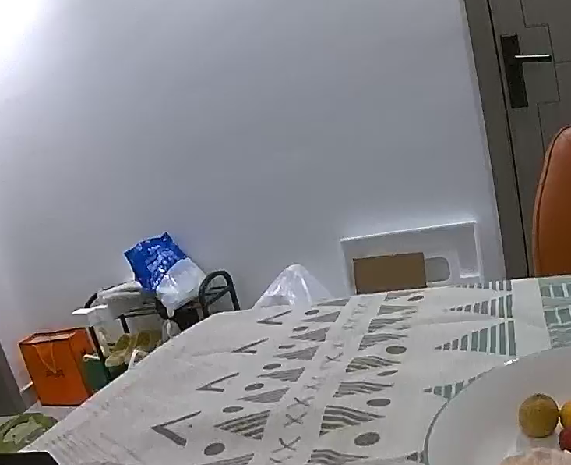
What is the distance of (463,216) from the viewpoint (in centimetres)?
178.1

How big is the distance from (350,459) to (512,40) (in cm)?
157.0

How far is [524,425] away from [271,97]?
1.746 m

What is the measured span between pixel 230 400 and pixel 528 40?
1.512 m

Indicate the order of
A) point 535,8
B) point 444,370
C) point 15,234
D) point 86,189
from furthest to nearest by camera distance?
1. point 15,234
2. point 86,189
3. point 535,8
4. point 444,370

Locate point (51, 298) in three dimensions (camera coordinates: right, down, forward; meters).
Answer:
(-1.129, 0.262, 2.606)

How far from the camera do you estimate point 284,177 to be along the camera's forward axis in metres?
2.002

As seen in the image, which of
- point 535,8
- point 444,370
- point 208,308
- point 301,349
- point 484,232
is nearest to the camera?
point 444,370

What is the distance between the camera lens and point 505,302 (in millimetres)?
542

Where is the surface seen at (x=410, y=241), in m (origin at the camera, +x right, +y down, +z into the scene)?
(0.401, 0.027, 1.842)

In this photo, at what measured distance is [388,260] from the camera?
6.124ft

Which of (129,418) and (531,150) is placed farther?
(531,150)

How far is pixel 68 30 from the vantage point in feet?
7.298

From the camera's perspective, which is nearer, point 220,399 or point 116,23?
point 220,399

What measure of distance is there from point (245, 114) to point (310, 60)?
29.5 centimetres

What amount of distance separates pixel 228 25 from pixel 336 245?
2.841 feet

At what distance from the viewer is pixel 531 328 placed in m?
0.477

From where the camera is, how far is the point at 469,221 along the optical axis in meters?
1.775

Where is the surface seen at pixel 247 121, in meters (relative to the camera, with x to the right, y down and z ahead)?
(-0.142, -0.386, 2.009)

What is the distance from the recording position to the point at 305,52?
1870 millimetres

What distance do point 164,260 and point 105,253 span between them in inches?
15.91

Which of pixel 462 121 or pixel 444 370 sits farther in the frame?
pixel 462 121

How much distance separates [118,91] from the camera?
7.182 feet
